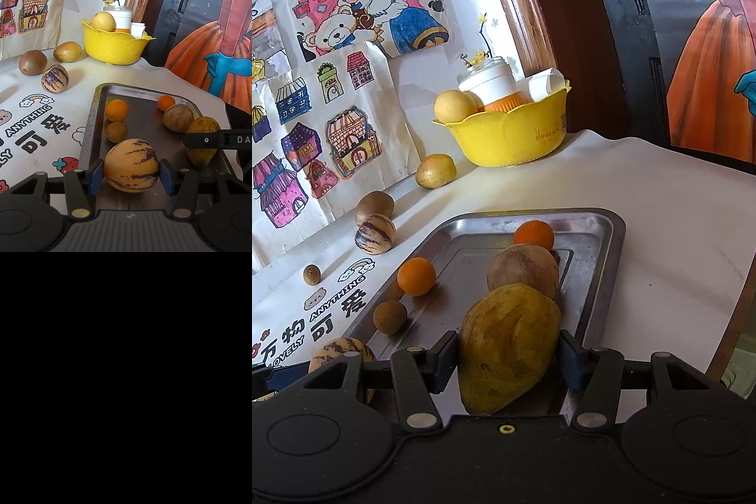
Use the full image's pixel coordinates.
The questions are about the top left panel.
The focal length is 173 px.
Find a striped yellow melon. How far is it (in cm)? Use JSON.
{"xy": [130, 165], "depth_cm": 13.1}
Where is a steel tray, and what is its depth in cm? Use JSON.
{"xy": [92, 122], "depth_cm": 22.3}
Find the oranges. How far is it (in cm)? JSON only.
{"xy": [116, 110], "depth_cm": 24.4}
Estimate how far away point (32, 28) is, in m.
0.294
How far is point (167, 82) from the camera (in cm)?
46.5
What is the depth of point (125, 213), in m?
0.059
